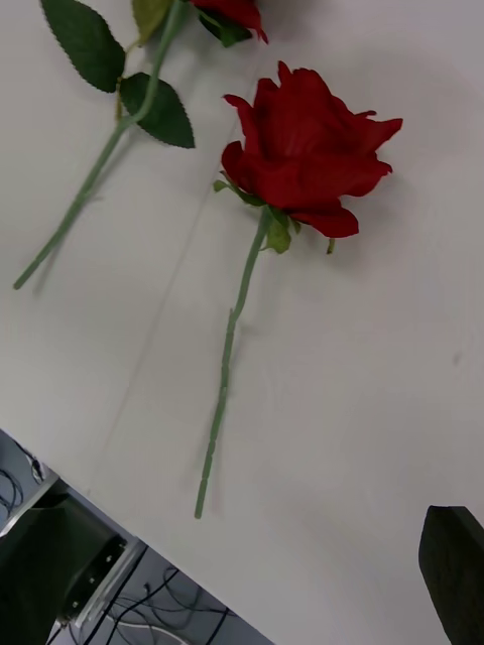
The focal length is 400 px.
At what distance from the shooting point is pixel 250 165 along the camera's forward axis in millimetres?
189

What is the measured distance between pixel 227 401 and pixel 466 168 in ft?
0.688

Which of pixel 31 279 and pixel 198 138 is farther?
pixel 31 279

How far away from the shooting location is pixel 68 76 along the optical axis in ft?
0.911

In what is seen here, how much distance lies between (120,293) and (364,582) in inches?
11.26

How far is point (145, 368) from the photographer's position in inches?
12.55

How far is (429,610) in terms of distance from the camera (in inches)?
10.96

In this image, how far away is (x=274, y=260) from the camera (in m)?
0.255

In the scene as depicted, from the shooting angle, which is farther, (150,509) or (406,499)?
(150,509)

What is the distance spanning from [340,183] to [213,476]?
0.245 metres

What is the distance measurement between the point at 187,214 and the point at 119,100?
0.291 feet

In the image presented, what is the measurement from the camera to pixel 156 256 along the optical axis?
11.34 inches

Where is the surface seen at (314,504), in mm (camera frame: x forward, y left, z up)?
(292, -57, -134)

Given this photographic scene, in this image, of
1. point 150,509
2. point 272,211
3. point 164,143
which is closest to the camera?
point 272,211

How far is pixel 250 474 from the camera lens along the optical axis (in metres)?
0.307

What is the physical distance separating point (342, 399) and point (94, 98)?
0.269 metres

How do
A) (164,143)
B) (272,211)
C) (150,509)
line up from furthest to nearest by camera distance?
(150,509), (164,143), (272,211)

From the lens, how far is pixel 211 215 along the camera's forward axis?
26.4 centimetres

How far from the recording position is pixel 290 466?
0.291 metres

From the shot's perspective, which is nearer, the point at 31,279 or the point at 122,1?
the point at 122,1

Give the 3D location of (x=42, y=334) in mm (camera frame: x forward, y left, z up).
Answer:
(353, 174, -9)

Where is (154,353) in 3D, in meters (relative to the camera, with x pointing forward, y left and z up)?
(0.311, 0.064, -0.023)

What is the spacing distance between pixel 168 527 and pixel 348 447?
19.1cm
